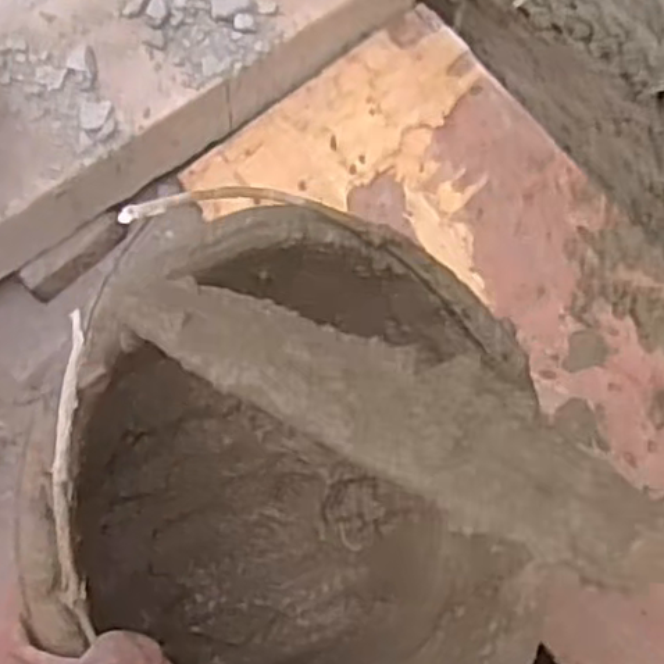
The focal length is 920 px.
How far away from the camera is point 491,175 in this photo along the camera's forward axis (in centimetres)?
71.5

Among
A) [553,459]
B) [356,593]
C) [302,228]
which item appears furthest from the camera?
[356,593]

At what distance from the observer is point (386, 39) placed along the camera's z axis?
0.733m

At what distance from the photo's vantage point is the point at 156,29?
67.1 centimetres

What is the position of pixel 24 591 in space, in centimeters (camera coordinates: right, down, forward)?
(-11.1, 9.3, 32.8)

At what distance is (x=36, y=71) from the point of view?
0.659 meters

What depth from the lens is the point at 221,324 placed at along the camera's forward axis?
20.8 cm

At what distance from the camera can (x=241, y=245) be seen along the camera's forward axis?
38.4 centimetres

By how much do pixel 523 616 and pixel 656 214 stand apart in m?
0.365

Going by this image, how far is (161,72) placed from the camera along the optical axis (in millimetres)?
666

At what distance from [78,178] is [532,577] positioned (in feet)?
1.322

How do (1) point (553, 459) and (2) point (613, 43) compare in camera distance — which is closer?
(1) point (553, 459)

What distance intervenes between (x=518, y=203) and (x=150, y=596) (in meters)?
0.404

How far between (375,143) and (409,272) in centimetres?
31.4

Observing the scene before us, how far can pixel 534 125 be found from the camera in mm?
721

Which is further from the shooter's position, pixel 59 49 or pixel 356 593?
pixel 59 49

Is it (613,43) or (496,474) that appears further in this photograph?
(613,43)

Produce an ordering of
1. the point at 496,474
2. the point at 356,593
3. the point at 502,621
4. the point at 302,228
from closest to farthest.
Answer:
the point at 496,474 → the point at 302,228 → the point at 502,621 → the point at 356,593

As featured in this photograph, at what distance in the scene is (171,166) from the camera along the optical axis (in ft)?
2.304

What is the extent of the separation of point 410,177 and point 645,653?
0.371 metres

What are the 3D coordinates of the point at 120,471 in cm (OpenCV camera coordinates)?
(-11.4, 7.5, 49.0)

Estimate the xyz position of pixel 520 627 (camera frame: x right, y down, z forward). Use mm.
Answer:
(86, 137, 439)

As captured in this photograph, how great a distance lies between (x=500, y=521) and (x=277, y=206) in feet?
0.751
